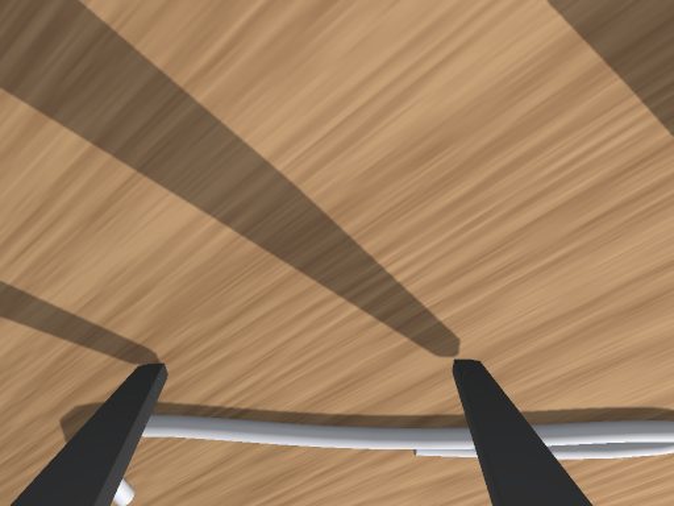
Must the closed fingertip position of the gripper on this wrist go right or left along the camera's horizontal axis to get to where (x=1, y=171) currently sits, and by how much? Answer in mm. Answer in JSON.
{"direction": "left", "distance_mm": 63}

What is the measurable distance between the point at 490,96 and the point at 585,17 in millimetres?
19

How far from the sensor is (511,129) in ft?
0.265

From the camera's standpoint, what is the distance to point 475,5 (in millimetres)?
70

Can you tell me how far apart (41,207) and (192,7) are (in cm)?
5.5

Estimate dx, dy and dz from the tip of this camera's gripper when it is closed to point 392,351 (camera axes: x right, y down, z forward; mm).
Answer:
(23, -4, 0)

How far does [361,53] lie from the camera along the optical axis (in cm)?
7.4

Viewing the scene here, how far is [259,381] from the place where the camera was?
11.6cm

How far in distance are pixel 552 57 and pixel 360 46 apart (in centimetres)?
3.5

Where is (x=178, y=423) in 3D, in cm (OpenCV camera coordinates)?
(-4.7, 5.0, 11.9)

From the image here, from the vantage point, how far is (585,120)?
0.080 metres

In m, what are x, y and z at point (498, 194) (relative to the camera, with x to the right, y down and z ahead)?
(0.035, -0.013, 0.088)

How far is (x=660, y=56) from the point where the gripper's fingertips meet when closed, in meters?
0.101

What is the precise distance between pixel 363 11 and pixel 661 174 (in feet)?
0.232

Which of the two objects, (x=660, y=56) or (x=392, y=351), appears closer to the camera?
(x=660, y=56)

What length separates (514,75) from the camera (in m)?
0.076

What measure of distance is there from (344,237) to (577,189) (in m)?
0.052

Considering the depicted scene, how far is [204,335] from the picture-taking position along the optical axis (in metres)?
0.107

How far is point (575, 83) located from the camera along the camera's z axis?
0.251 ft

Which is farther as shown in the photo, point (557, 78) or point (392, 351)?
point (392, 351)

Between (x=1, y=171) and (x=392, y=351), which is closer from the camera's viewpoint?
(x=1, y=171)

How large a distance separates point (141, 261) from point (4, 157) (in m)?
0.033

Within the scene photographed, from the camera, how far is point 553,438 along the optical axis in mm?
121

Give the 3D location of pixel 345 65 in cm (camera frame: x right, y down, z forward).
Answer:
(0.2, -3.5, 7.5)
